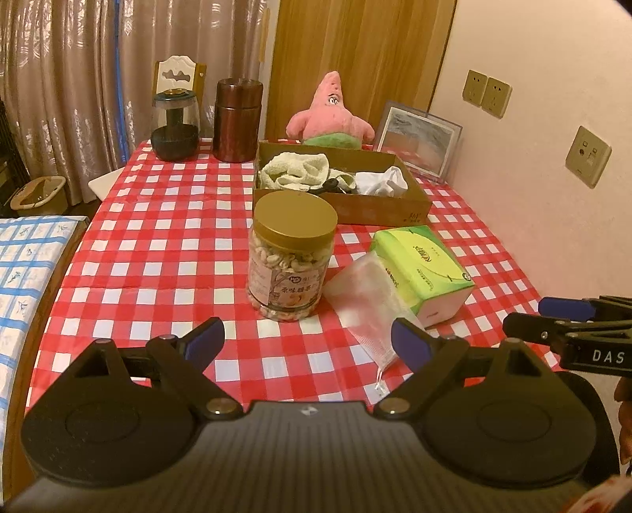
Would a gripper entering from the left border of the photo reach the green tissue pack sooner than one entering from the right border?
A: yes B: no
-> B
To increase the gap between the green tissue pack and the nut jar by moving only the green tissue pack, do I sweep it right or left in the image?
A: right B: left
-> A
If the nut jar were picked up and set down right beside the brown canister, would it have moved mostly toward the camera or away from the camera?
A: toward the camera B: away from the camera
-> B
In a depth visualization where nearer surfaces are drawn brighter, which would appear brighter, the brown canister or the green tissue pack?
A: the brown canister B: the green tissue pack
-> B
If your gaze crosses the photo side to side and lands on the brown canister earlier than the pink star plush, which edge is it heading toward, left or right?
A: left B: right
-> B
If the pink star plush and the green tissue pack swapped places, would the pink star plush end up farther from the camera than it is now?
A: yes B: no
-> B
